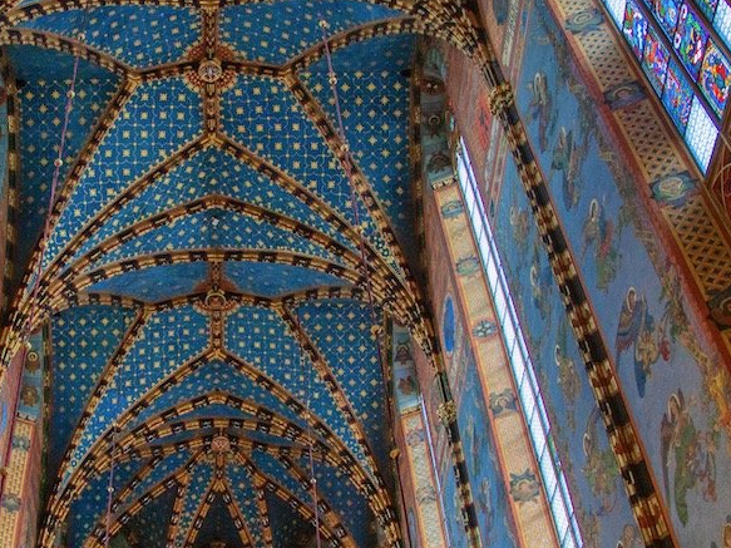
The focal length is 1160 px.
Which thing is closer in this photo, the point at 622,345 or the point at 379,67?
the point at 622,345

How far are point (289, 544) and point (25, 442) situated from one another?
8.13 m

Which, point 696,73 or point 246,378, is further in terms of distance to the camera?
point 246,378

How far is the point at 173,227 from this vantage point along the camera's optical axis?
20.5 metres

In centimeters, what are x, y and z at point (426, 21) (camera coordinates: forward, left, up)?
(1670, -81, 349)

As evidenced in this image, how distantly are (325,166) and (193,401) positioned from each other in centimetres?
642

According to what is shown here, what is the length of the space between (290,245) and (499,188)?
6.24 m

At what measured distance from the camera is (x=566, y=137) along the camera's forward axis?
12200 millimetres

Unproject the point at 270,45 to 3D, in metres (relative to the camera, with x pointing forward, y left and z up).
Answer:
(18.86, 1.56, 3.65)

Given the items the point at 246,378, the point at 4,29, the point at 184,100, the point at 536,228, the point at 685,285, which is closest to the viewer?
the point at 685,285

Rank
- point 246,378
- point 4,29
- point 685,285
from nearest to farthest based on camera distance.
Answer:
point 685,285 < point 4,29 < point 246,378

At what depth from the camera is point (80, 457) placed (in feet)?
71.9

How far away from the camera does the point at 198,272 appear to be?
21.7m

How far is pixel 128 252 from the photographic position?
66.5 feet

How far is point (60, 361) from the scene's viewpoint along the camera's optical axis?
71.6 feet

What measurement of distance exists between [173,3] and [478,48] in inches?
200

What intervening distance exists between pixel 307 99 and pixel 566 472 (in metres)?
9.12

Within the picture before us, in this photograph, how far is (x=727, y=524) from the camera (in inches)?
333

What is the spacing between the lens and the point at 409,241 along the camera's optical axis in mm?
19990

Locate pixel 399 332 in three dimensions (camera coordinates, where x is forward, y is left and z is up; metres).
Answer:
(22.26, -0.62, -1.13)

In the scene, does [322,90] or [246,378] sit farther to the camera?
[246,378]

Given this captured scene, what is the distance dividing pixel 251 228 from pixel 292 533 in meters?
8.72

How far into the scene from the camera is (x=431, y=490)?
19.9 meters
